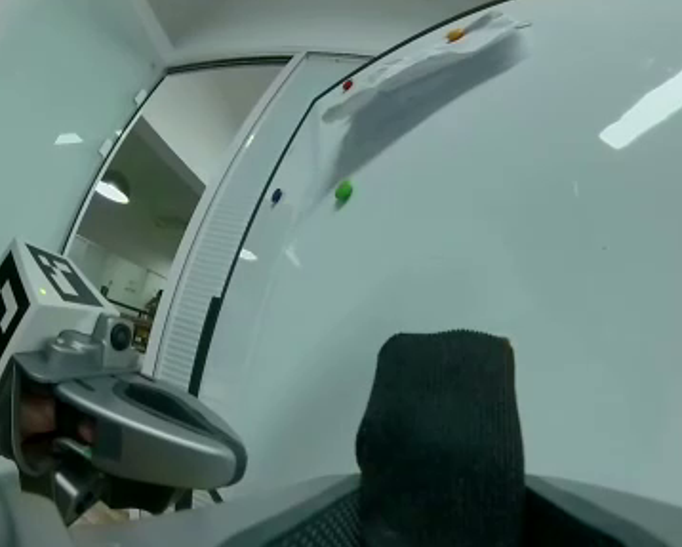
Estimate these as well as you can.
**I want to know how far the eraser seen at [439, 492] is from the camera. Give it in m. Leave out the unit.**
0.07

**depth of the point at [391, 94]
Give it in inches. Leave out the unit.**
15

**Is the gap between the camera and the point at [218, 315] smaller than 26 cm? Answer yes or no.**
No

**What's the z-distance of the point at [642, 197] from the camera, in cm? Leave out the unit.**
10

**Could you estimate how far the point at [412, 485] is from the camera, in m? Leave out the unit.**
0.07

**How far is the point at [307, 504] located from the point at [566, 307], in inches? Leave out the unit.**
6

